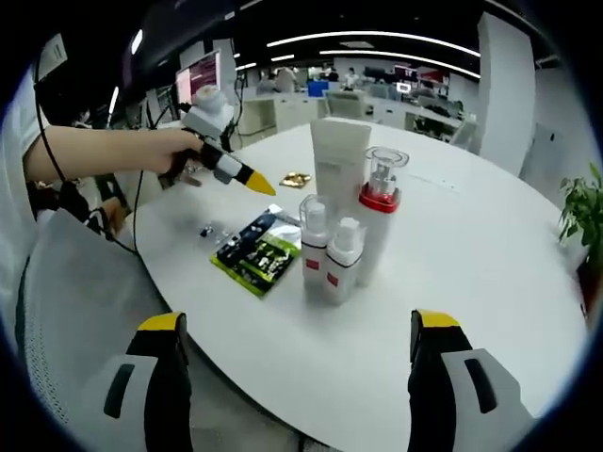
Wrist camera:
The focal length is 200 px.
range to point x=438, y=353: 5.3 centimetres.
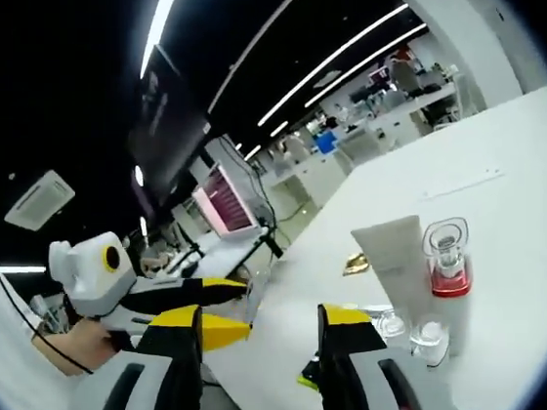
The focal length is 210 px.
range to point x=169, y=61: 39.9 centimetres.
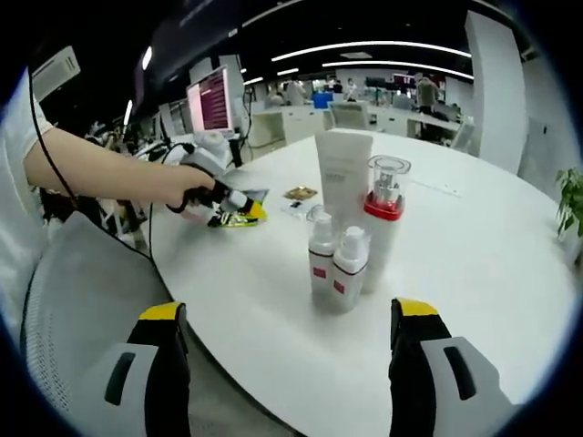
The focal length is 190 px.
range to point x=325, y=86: 471.3 centimetres.
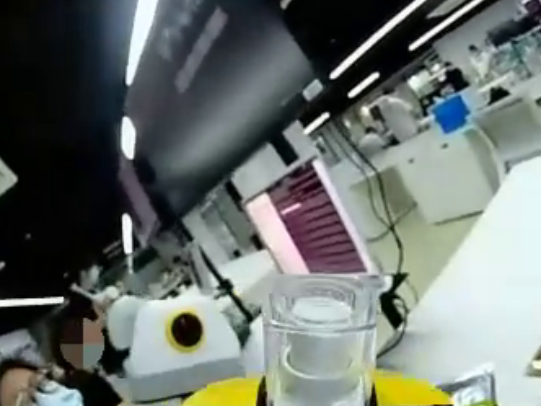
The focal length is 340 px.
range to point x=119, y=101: 279.6 centimetres.
